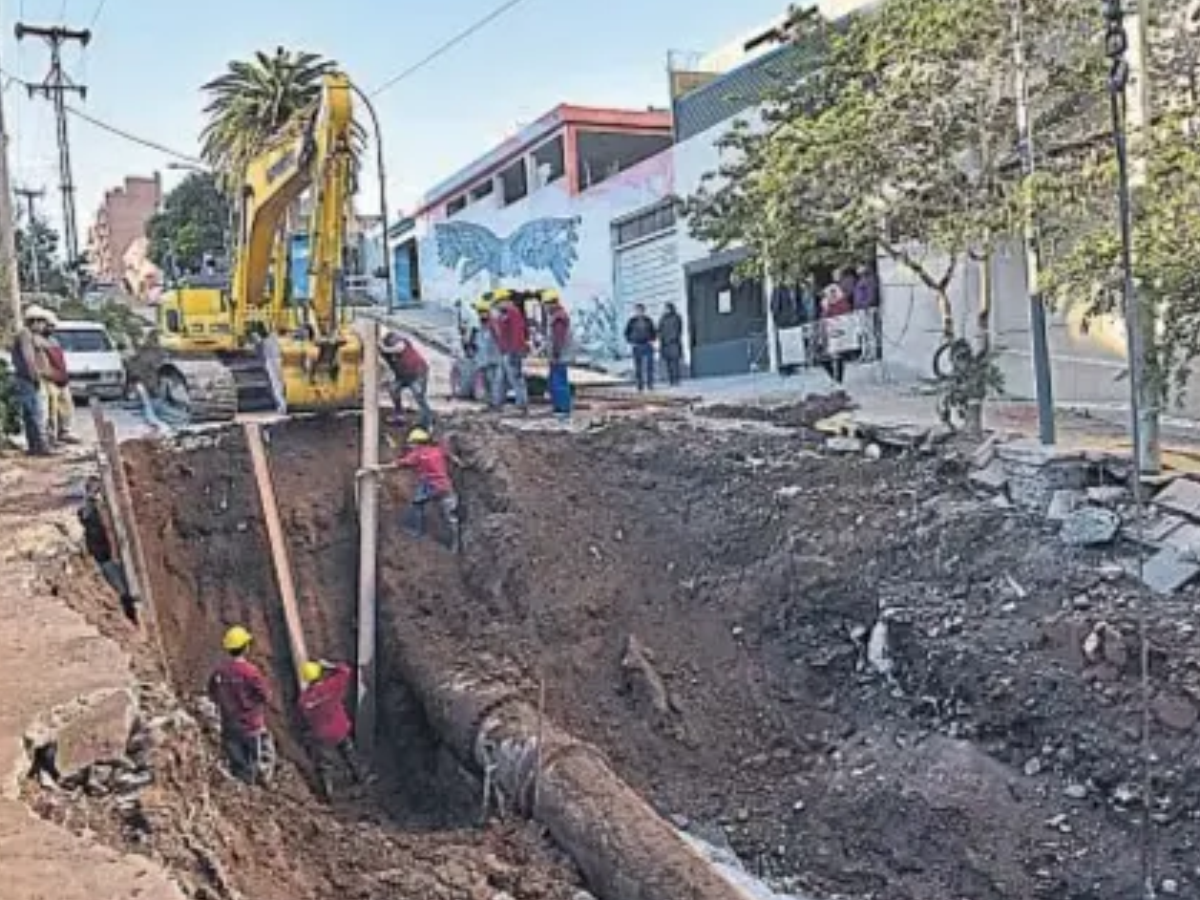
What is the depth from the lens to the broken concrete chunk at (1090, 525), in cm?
844.5
